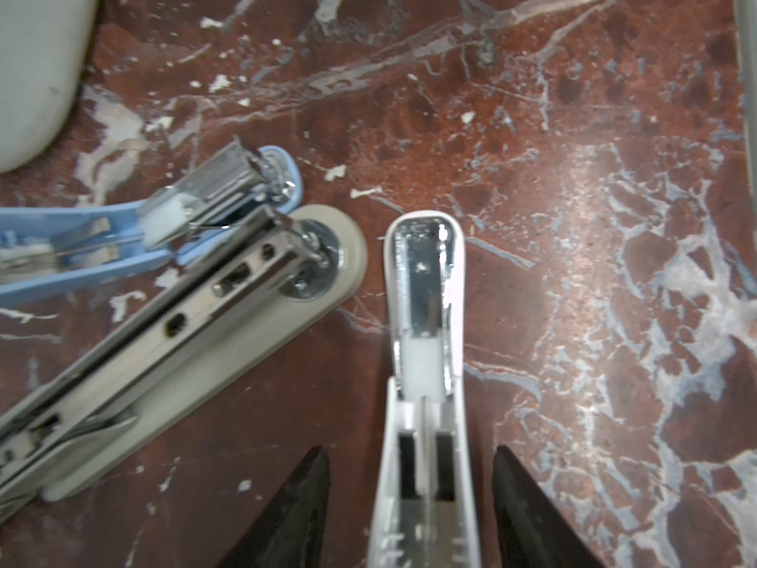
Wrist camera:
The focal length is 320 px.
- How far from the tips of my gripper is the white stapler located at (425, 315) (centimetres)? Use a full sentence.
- Measured at the fingertips, my distance to the white stapler located at (425, 315) is 4.5cm.
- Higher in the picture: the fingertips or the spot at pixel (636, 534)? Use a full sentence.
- The fingertips are higher in the picture.
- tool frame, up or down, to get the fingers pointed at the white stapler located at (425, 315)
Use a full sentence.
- In gripper coordinates, the vertical direction toward the white stapler located at (425, 315) is up.
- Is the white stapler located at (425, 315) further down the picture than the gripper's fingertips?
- No.
